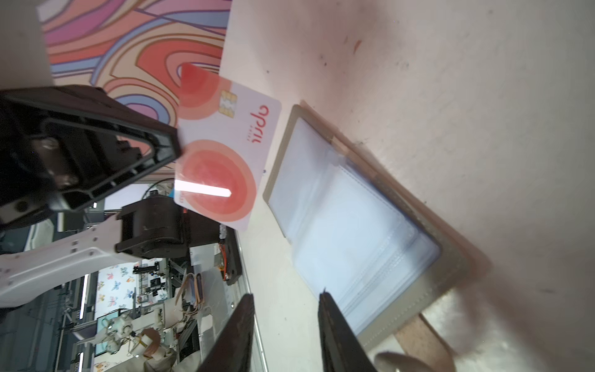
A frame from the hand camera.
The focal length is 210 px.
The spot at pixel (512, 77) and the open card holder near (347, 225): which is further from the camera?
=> the open card holder near (347, 225)
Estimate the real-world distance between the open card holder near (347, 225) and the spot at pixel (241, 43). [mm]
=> 302 millimeters
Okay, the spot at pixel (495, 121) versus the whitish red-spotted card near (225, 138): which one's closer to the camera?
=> the spot at pixel (495, 121)
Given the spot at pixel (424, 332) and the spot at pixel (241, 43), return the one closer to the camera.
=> the spot at pixel (424, 332)
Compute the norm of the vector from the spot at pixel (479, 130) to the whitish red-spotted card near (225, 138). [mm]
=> 117 millimeters
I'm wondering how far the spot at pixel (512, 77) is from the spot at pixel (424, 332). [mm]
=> 108 millimeters
